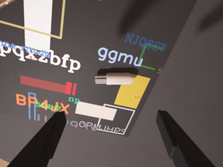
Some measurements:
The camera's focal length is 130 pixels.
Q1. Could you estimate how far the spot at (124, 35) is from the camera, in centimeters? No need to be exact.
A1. I'd say 16 cm.

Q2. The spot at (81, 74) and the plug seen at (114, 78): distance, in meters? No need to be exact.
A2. Approximately 0.05 m.

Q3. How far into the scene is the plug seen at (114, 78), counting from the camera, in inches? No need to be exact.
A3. Estimated at 7 in.

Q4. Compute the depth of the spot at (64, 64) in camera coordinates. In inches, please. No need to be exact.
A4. That's 7 in.

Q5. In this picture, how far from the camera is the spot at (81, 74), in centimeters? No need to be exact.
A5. 18 cm from the camera.

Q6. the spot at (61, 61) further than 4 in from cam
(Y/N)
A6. Y

